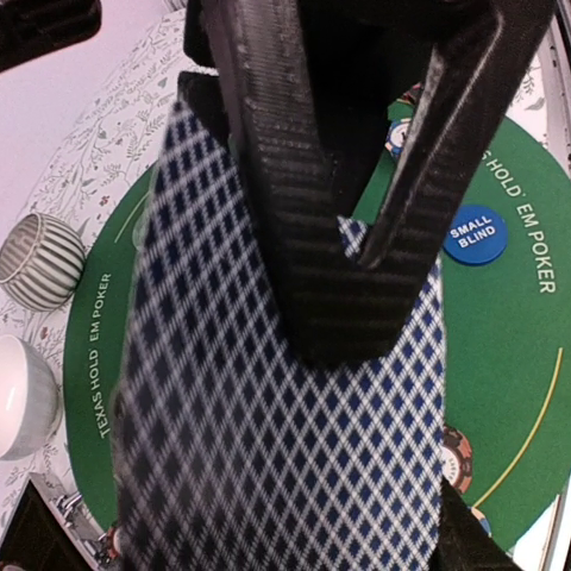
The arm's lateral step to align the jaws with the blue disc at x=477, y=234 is 9.8 centimeters right.
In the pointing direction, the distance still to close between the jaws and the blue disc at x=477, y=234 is 19.5 centimeters.
